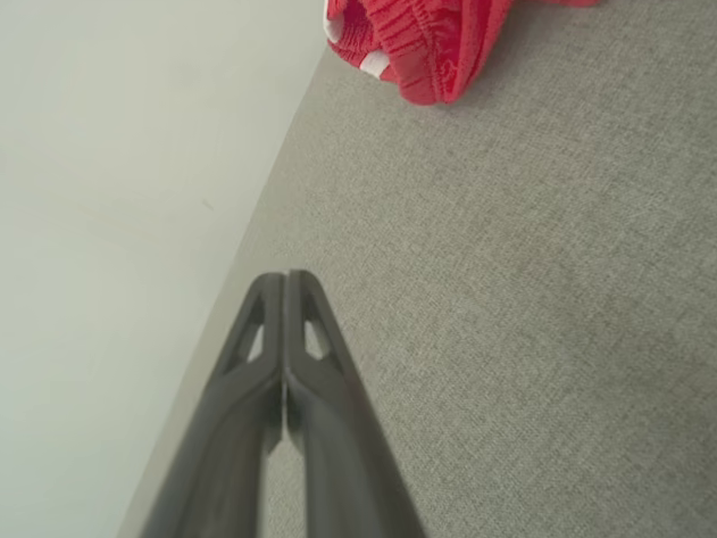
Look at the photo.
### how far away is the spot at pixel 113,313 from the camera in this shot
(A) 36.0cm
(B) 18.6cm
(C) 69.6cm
(C)

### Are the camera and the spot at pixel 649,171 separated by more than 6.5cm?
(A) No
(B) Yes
(B)

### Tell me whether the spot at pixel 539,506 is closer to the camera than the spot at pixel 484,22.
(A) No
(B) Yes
(B)

